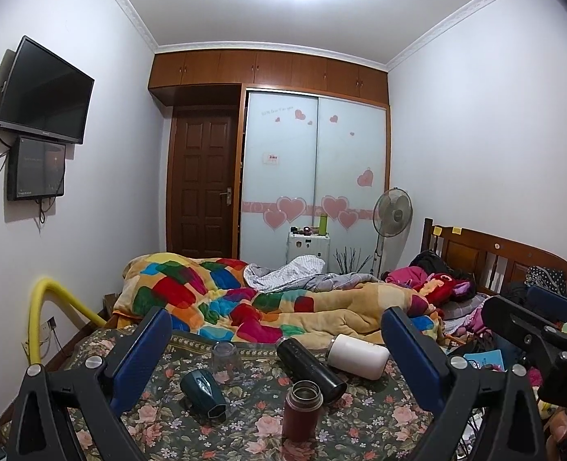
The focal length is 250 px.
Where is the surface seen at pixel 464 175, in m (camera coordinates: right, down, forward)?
(1.215, -0.376, 1.335)

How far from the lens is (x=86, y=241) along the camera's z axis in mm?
1312

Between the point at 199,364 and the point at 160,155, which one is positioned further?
the point at 160,155

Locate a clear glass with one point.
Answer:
(225, 355)

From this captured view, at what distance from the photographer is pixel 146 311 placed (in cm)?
78.5

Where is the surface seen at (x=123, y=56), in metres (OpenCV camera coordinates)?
(-1.289, -1.438, 1.360)

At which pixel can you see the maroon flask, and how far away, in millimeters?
(302, 410), 301 millimeters

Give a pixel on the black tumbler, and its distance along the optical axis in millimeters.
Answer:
(311, 369), 455 millimeters

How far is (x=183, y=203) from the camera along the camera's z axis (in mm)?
2826

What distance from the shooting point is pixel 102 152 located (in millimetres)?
1442

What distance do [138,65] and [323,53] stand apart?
1835 millimetres

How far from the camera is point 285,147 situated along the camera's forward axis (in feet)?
7.548

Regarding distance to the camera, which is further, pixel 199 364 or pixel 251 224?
pixel 251 224

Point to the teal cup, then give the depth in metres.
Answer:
[204,392], 0.367 metres

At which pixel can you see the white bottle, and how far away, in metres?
(358, 356), 0.480 metres

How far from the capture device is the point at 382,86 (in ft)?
7.459

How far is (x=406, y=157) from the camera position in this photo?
207.5 centimetres

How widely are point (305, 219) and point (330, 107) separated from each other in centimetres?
116.4

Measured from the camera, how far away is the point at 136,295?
84.5 cm

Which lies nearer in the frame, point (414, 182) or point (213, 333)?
point (213, 333)

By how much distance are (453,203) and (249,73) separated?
2.134 m

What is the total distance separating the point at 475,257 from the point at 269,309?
124.0 centimetres
